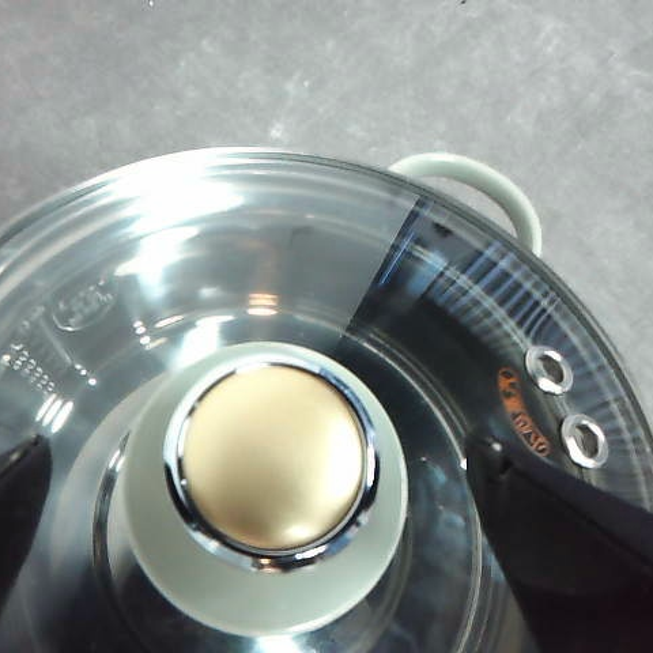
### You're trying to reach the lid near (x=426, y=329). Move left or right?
right

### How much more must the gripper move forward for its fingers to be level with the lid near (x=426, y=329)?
115 mm

